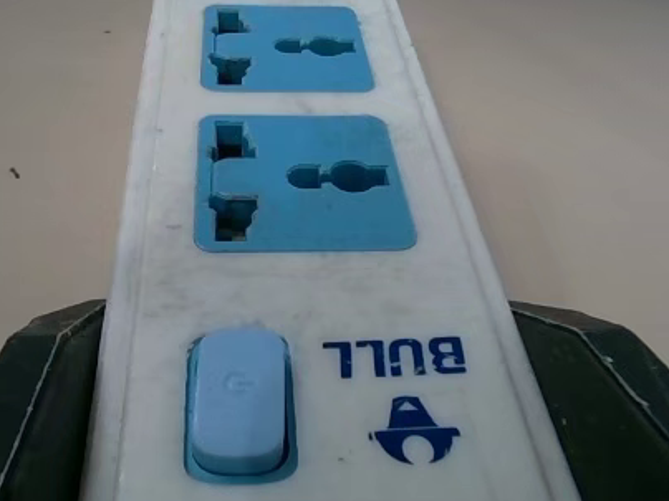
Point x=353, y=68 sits 12 centimetres from the camera.
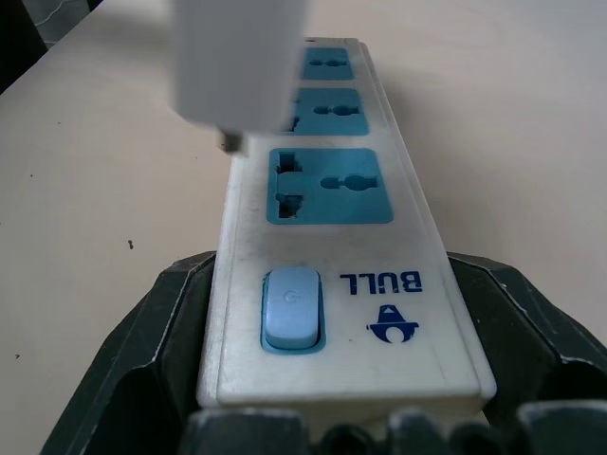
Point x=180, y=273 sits 7 centimetres from the camera.
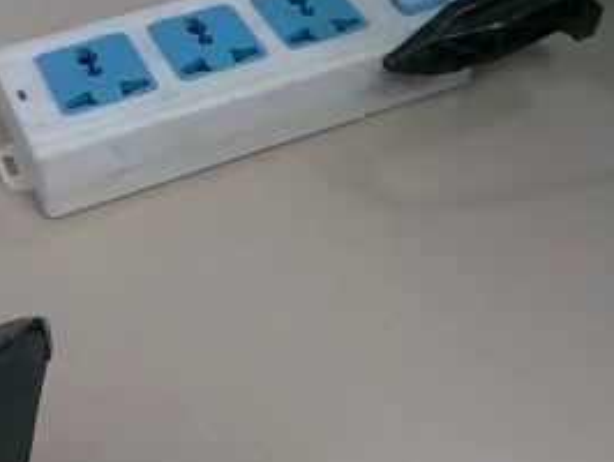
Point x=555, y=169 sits 34 centimetres from the camera.
